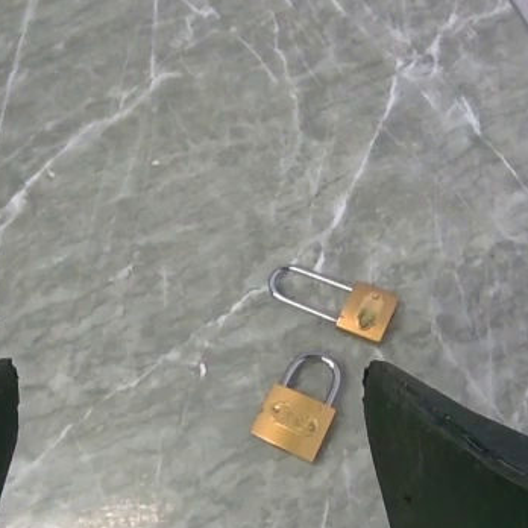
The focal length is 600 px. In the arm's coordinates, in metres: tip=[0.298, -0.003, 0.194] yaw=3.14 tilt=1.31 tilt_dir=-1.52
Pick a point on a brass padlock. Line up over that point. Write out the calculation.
Brass padlock: pixel (293, 421)
Going straight down, the gripper lands at: (275, 478)
Offset right in the image ~ 0.011 m
Offset up in the image ~ 0.028 m
Image right, in the arm's axes = (cos(yaw), sin(yaw)) = (cos(3.14), sin(3.14)) = (-1.000, 0.002)
Image up, in the arm's axes = (-sin(yaw), cos(yaw)) = (-0.002, -1.000)
Move = offset right * image right + offset up * image up = 0.011 * (-1.000, 0.002) + 0.028 * (-0.002, -1.000) = (-0.011, -0.028) m
Target = tip + move = (0.298, -0.003) + (-0.011, -0.028) = (0.287, -0.031) m
Distance to move = sqrt((-0.011)**2 + (-0.028)**2) = 0.030 m
Already lined up (within 0.02 m)? 0.030 >= 0.02, so no
